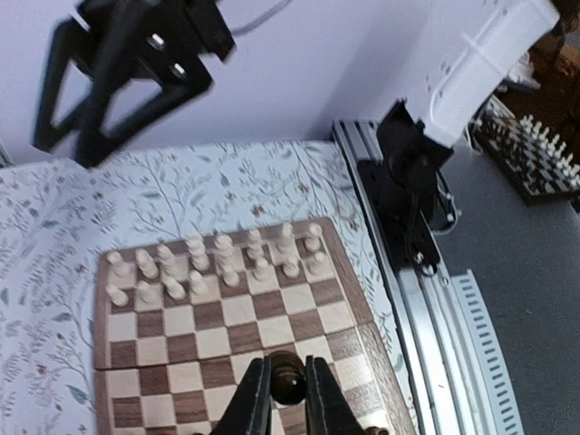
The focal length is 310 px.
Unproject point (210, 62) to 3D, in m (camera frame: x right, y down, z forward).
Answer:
(-0.120, -0.235, 0.436)

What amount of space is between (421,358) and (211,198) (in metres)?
0.333

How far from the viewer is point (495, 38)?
0.206 m

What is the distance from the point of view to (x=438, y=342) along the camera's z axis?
11.85 inches

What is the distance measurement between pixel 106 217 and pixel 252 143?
0.258 metres

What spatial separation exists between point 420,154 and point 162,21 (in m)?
0.274

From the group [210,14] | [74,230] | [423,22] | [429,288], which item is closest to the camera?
[210,14]

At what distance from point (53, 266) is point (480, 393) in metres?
0.547

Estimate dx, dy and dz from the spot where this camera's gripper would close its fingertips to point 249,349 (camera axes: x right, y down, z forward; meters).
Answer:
(-0.035, 0.075, 0.174)

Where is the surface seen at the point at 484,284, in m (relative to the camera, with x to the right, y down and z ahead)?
(0.263, 0.095, 0.348)

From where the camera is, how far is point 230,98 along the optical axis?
1.609 ft

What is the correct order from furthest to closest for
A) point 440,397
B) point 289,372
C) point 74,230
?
point 74,230 > point 440,397 > point 289,372

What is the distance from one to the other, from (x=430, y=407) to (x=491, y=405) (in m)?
0.079

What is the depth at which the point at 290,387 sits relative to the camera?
7.6 centimetres

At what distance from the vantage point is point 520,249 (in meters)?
0.386

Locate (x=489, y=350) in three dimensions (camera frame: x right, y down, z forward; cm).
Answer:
(24.1, 16.3, 28.9)

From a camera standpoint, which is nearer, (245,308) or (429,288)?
(245,308)

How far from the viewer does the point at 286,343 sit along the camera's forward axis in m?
0.274

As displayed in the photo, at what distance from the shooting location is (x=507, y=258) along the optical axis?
0.374 meters

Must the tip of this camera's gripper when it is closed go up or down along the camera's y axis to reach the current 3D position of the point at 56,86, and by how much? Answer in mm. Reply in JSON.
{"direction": "up", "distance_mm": 124}

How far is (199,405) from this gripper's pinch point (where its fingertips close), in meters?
0.196

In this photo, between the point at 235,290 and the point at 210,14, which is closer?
the point at 210,14

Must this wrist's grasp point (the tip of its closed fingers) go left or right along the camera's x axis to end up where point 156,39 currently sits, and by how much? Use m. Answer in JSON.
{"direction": "left", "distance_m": 0.062}

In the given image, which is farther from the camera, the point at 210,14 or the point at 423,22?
the point at 423,22

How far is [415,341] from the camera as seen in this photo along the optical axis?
0.992 ft

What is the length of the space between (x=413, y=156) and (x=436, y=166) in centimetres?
3.0

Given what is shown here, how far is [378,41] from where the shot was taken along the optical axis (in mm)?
444
